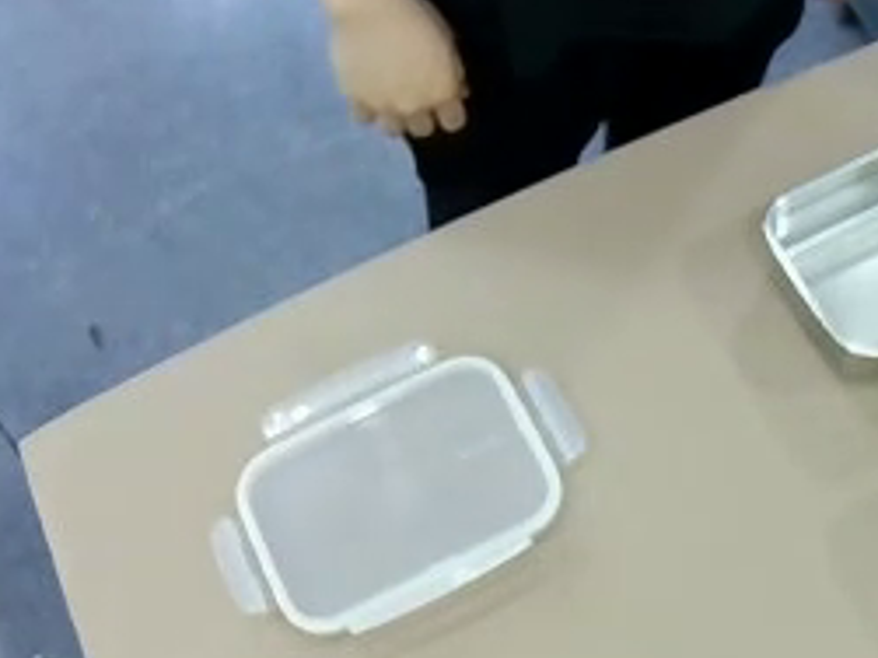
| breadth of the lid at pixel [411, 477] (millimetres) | 203 |
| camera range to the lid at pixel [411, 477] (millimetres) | 769 |
